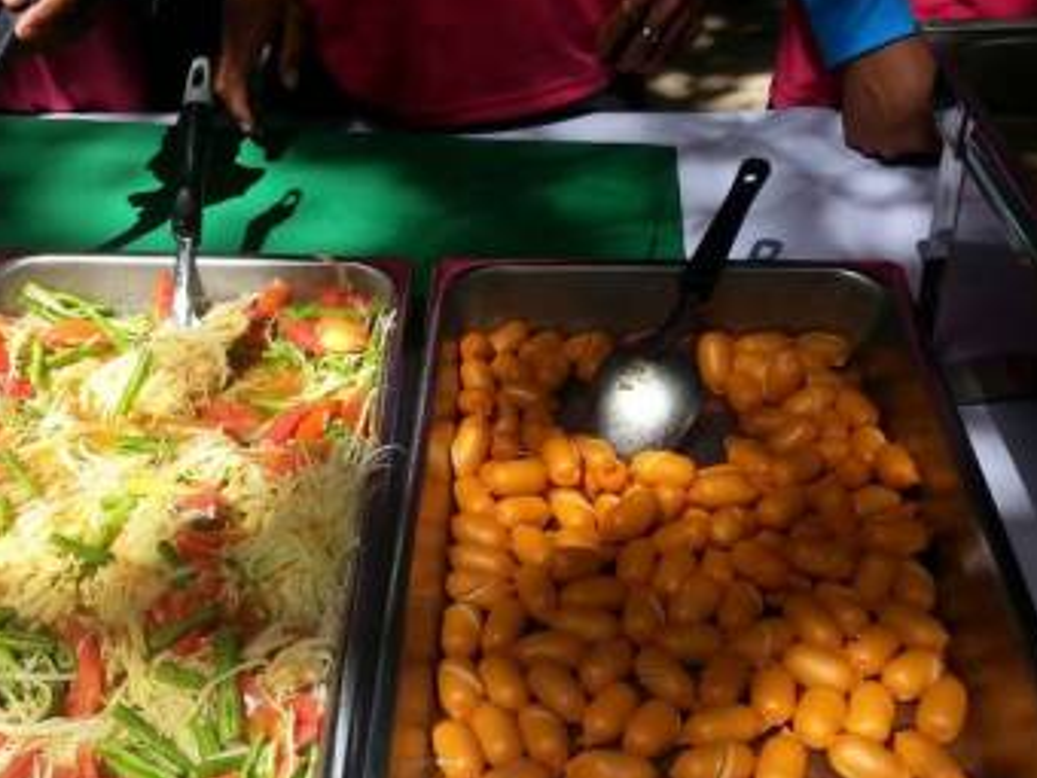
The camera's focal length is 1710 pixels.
Depth estimate for the serving spoon @ 663,358, please. Answer in cm. Digits only.
Answer: 109.2
